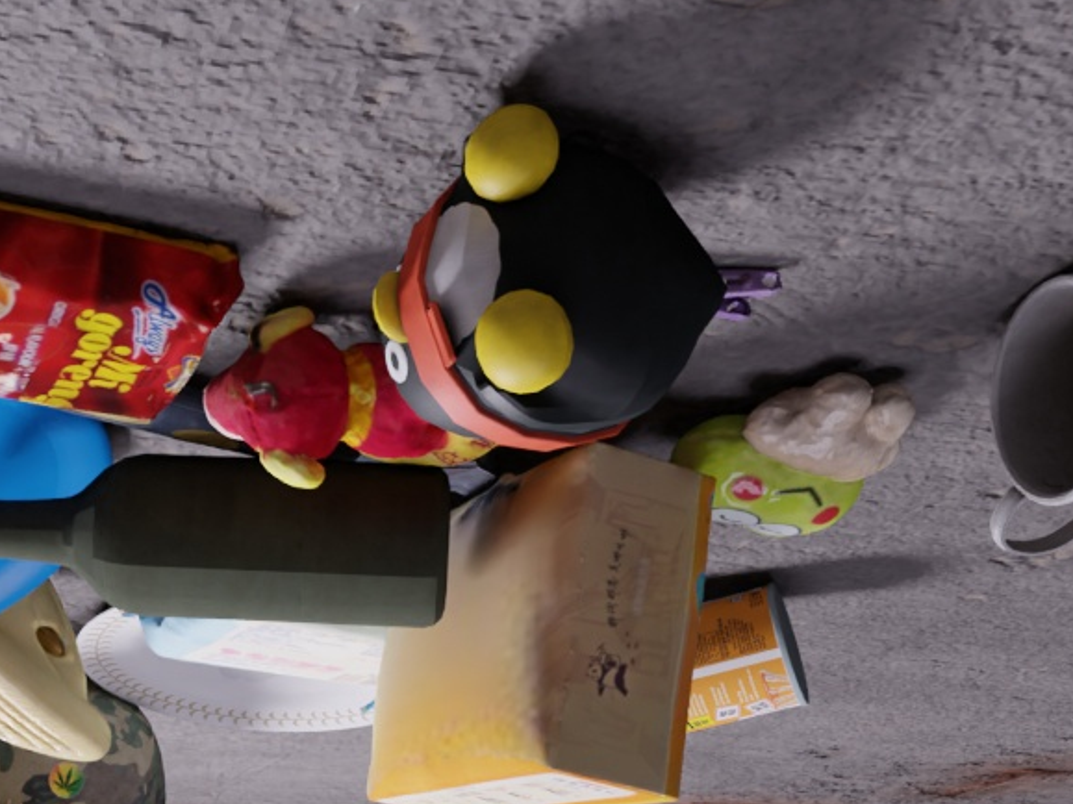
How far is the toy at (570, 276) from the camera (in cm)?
55.6
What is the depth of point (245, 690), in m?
1.09
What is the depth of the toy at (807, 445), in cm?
74.5
